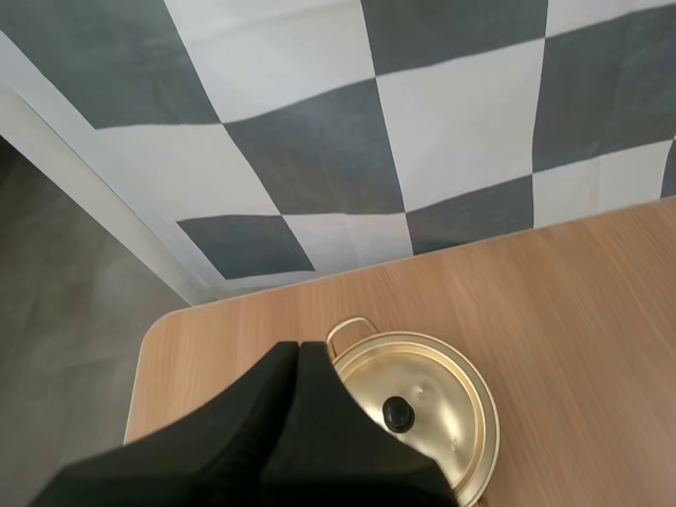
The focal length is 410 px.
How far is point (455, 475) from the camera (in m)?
0.340
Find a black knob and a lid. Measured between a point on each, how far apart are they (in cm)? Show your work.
Black knob: at (397, 412), depth ≈ 34.8 cm
Lid: at (416, 386), depth ≈ 39.0 cm
Difference in the image plane ≈ 2.5 cm
Depth difference = 39.0 - 34.8 = 4.2 cm
Distance = sqrt(difference in the image plane^2 + depth difference^2) = sqrt(2.5^2 + 4.2^2) = 4.9 cm
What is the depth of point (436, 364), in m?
0.396
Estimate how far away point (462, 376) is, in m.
0.380
